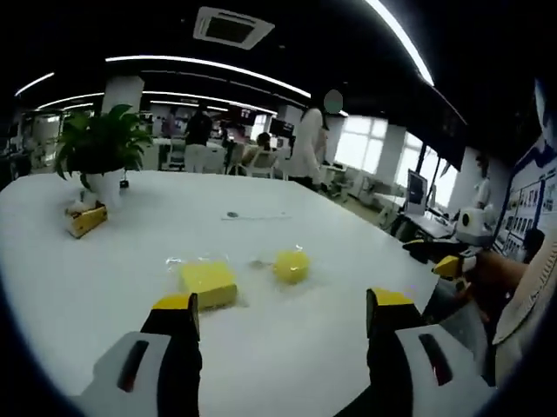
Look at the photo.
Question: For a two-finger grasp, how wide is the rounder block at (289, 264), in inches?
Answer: 3.0 in

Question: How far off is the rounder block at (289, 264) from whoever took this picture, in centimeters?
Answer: 37.5 cm

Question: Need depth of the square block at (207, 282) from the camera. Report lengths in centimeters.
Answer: 26.0 cm

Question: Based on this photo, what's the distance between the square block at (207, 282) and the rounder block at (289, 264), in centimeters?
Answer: 17.6 cm

